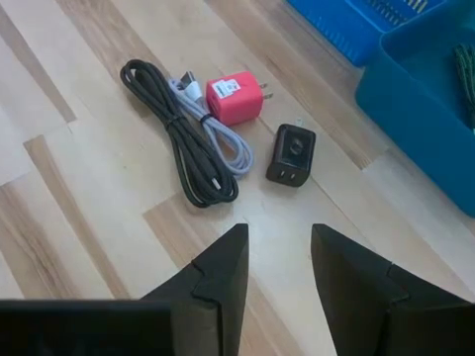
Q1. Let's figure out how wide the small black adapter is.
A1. 1.2 inches.

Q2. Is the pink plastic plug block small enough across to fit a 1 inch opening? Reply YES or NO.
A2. NO.

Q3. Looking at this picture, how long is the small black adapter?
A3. 1.9 inches.

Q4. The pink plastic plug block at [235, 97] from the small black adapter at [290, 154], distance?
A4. 2.6 inches.

